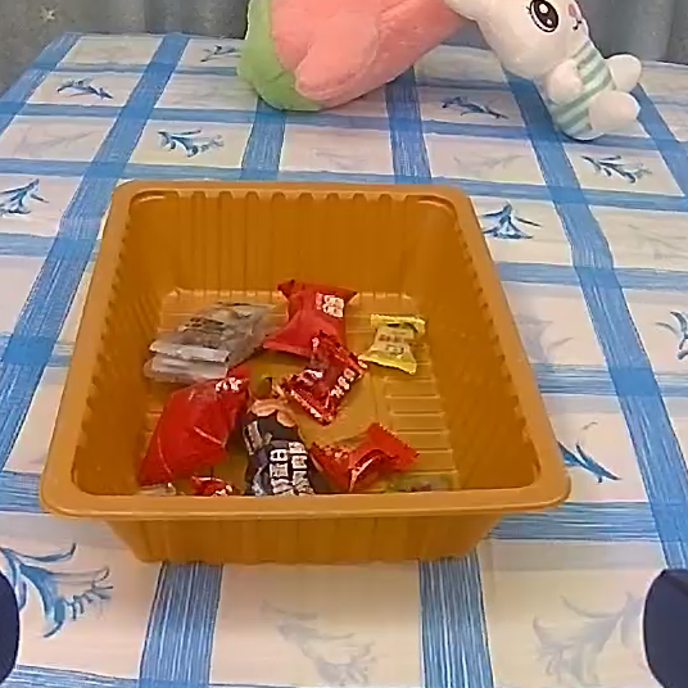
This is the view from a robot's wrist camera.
Input: Estimate the orange tray's real width, not how big it looks in the image. In centimeters, please. Round it. Tell me briefly.
Output: I'd say 22 centimeters.
Input: Tell me the distance from the viewpoint to the white bunny plush located at x=525, y=14. In centimeters, please. Round it. Tell me briefly.
Output: The depth is 74 centimeters.
Input: Compute the depth of the pink plush located at x=340, y=21 in camera coordinates. In centimeters, please. Round it. Tell me briefly.
Output: The pink plush located at x=340, y=21 sits about 75 centimeters away.
